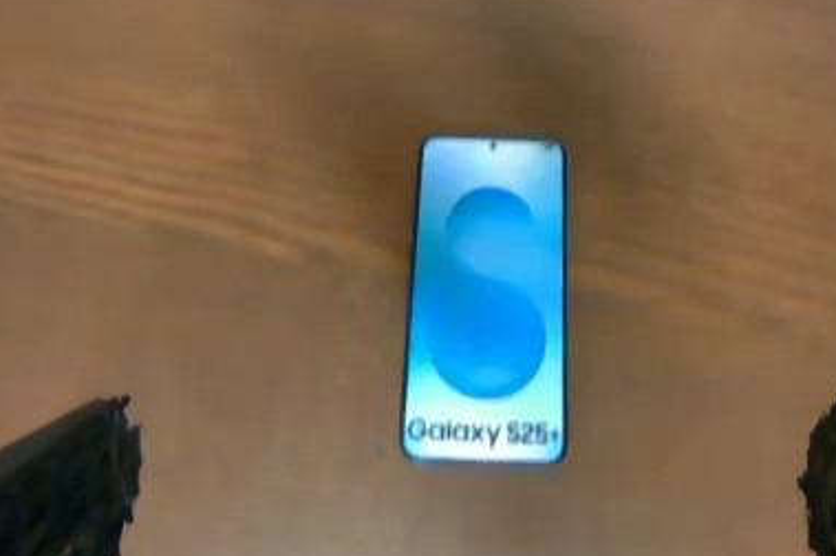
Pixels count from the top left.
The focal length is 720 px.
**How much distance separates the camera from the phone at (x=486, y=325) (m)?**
0.337 m

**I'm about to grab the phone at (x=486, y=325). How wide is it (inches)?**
2.9 in

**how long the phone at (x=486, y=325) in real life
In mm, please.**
155 mm

